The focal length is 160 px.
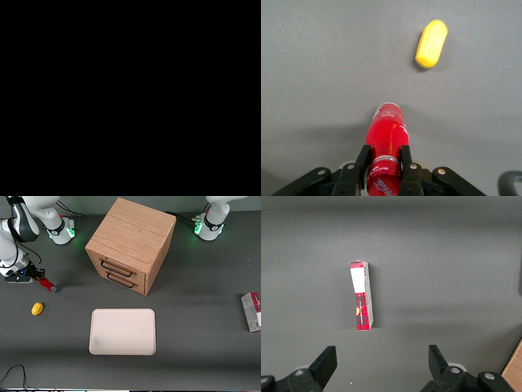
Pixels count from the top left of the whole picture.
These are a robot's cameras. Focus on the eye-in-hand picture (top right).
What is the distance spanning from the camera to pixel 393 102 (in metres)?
0.325

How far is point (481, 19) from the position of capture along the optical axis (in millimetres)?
311

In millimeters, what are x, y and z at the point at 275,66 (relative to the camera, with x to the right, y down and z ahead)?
(-224, -61, 310)

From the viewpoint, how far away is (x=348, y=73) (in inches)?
12.43

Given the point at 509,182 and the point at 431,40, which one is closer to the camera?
the point at 431,40

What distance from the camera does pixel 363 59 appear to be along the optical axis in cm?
31.4

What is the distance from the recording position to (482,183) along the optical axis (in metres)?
0.354

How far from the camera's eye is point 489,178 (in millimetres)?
353

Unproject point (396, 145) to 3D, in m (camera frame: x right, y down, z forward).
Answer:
(0.004, 0.042, 0.141)

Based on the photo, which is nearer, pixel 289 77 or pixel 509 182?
pixel 289 77

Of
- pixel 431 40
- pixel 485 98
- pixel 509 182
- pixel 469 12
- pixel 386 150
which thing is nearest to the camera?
pixel 386 150

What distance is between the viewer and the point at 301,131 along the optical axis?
1.072 ft

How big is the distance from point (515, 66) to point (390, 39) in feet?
0.865

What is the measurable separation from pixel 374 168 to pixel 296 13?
0.323 meters

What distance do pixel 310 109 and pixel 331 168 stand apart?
5.19 inches

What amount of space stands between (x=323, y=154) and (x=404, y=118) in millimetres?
185

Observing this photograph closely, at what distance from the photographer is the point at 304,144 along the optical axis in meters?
0.330

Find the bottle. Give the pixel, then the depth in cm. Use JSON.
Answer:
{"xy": [388, 132], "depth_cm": 15.5}
